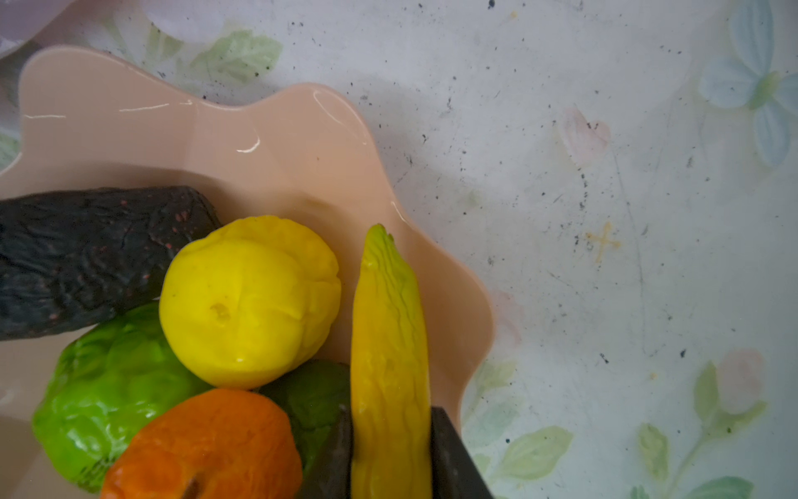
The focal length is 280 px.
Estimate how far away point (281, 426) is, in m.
0.099
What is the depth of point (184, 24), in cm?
16.4
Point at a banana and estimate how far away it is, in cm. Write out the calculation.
Pixel: (389, 337)
Edge pixels: (350, 361), (428, 361)
Size in the image = 428 − 350 = 78 px
Real size ≈ 2.5 cm
Distance from the camera = focal length × real size / size in the image = 280 × 2.5 / 78 = 9.0 cm
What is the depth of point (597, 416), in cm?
19.3
